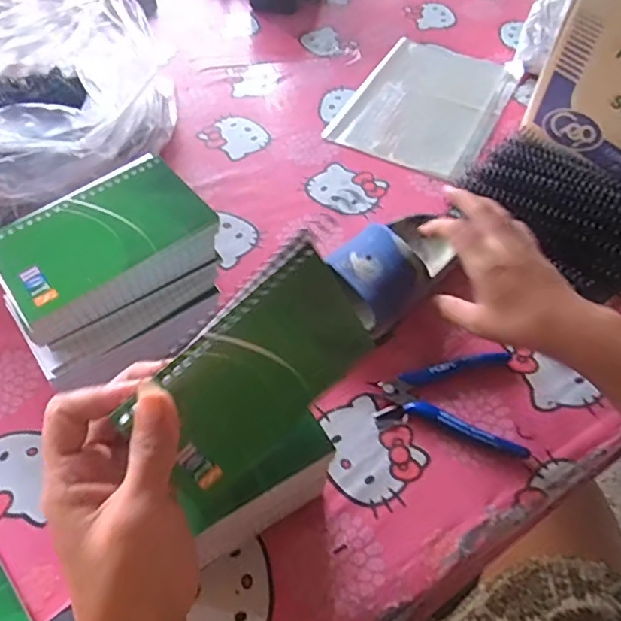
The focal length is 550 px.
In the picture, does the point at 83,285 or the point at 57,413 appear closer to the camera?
the point at 57,413

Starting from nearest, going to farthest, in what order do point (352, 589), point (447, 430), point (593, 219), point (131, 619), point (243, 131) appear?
point (131, 619) → point (352, 589) → point (447, 430) → point (593, 219) → point (243, 131)

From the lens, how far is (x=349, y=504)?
0.422 meters

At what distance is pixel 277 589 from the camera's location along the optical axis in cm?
38.9

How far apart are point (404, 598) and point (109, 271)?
28.6cm

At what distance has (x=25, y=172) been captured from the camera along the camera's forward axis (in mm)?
478

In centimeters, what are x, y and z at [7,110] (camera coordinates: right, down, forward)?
(-26.5, -17.4, 44.2)

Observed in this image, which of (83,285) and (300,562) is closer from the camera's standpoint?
(83,285)

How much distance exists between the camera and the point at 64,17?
530 mm

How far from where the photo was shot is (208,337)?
0.868ft

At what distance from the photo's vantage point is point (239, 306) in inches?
10.60

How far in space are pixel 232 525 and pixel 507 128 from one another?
1.774 feet

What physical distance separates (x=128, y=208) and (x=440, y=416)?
0.937 ft

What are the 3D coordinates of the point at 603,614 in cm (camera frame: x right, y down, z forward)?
(25.0, 26.0, 53.5)

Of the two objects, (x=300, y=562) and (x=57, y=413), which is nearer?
(x=57, y=413)

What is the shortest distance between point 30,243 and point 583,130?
1.808ft

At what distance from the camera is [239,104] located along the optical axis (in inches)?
27.42

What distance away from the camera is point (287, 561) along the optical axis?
0.398 meters

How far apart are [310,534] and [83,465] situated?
0.205m

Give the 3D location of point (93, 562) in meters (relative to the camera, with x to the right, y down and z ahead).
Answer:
(-0.091, 0.103, 0.233)

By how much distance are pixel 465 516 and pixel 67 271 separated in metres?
0.324

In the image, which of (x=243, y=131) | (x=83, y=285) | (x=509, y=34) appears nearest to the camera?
(x=83, y=285)

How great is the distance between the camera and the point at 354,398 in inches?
18.38
